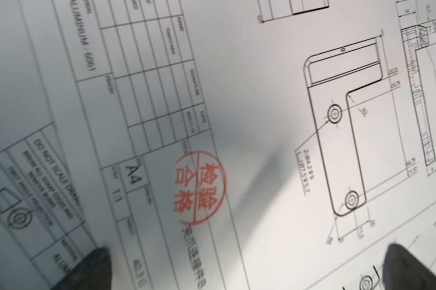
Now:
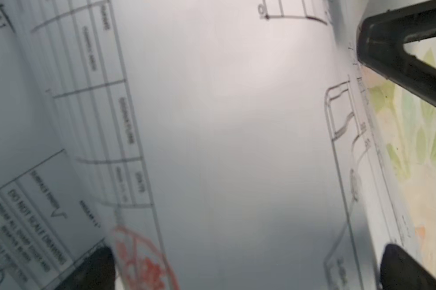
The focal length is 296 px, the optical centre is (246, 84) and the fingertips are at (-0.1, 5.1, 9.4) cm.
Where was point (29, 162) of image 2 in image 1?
[51, 114]
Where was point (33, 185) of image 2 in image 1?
[55, 137]
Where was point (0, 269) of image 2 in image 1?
[28, 211]
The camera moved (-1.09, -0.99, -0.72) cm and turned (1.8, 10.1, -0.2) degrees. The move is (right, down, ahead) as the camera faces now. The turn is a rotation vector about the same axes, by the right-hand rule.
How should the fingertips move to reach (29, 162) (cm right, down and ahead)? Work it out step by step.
Match in image 1: (51, 114)
Lens distortion: small
With the camera's turn undone = (51, 114) rotated by (-1.8, -10.1, 0.2) degrees = (-36, 128)
Parallax in x = -36 - 29 = -65 px
Pixels from centre = -36 - 246 = -282 px
Depth = (focal length · move right - pixels from centre · move ahead) / parallax = (296 · (-1.09) - (-282) · (-0.72)) / (-65) = (-322.64 - 203.04) / (-65) = -525.68 / (-65) = 8.1 cm
Right of the camera = (x - centre x) · depth / focal length = (29 - 246) · 8.1 / 296 = -5.9 cm
Down from the camera = (y - centre y) · depth / focal length = (162 - 84) · 8.1 / 296 = 2.1 cm
From the fingertips = (right, down, depth) - fingertips = (-5.9, 2.1, 8.1) - (-0.1, 5.1, 9.4) = (-5.8, -3.0, -1.3) cm
Between the fingers? no
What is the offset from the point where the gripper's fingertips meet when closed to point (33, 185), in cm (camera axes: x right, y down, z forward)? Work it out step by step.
Match in image 1: (55, 137)
Lens distortion: small
With the camera's turn undone = (55, 137) rotated by (-1.8, -10.1, 0.2) degrees = (-31, 154)
Parallax in x = -31 - 33 = -64 px
Pixels from centre = -31 - 246 = -277 px
Depth = (focal length · move right - pixels from centre · move ahead) / parallax = (296 · (-1.09) - (-277) · (-0.72)) / (-64) = (-322.64 - 199.44) / (-64) = -522.08 / (-64) = 8.2 cm
Right of the camera ≈ -5.9 cm
Down from the camera ≈ 2.6 cm
From the fingertips = (right, down, depth) - fingertips = (-5.9, 2.6, 8.2) - (-0.1, 5.1, 9.4) = (-5.8, -2.5, -1.2) cm
Between the fingers? no
